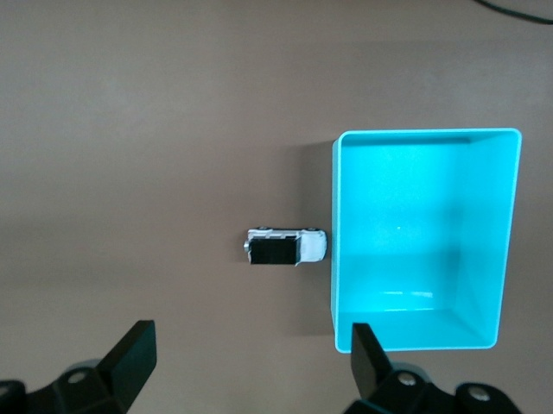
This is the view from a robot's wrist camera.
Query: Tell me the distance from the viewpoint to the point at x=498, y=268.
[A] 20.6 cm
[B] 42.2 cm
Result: B
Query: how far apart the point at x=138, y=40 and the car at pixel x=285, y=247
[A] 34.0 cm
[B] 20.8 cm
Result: A
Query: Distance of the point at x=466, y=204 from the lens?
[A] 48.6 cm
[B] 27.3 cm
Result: A
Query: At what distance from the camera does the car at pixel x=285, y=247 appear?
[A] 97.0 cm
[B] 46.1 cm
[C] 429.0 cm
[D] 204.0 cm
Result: B
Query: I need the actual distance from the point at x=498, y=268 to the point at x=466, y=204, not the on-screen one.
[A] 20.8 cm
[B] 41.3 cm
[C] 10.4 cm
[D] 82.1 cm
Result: C
